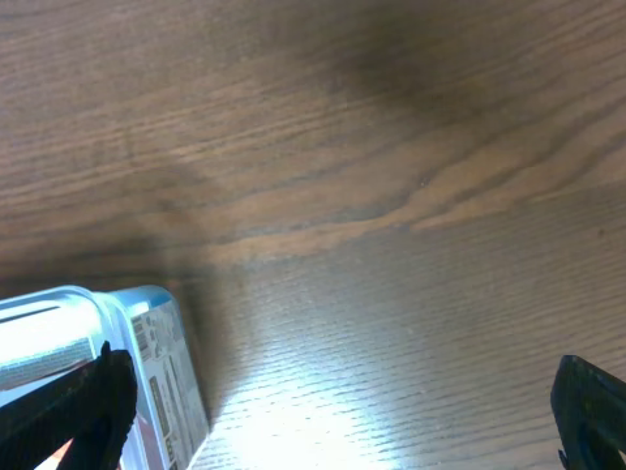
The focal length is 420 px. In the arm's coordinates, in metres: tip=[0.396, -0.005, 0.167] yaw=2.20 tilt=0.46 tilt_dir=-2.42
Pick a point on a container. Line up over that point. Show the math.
Container: pixel (3, 344)
Spot straight below the gripper: (356, 297)
Gap right in the image: about -0.182 m
Gap up in the image: about -0.021 m
Image right, in the arm's axes = (cos(yaw), sin(yaw)) = (cos(2.20), sin(2.20)) = (-0.589, 0.808)
Image up, in the arm's axes = (-sin(yaw), cos(yaw)) = (-0.808, -0.589)
Move = gap right * image right + gap up * image up = -0.182 * (-0.589, 0.808) + (-0.021) * (-0.808, -0.589) = (0.124, -0.135) m
Goal = tip + move = (0.396, -0.005) + (0.124, -0.135) = (0.520, -0.140) m
Distance to move = sqrt(0.124^2 + (-0.135)^2) = 0.183 m
Lined up before moving (within 0.02 m)? 0.183 >= 0.02, so no
